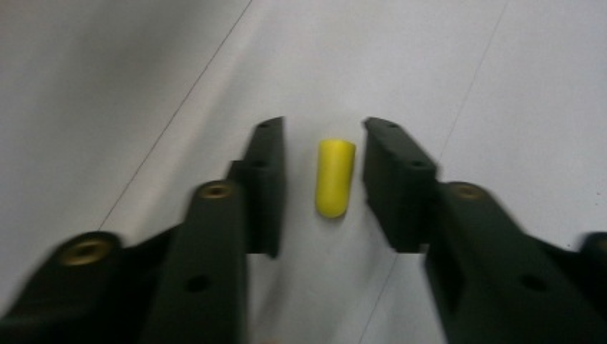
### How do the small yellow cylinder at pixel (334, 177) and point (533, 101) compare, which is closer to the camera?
the small yellow cylinder at pixel (334, 177)

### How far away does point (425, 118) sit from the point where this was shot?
4.5 in

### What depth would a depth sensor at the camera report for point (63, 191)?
4.1 in

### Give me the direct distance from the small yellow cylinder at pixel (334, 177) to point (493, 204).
1.7 in

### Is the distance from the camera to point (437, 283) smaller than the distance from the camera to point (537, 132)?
yes

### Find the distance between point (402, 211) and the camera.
2.9 in

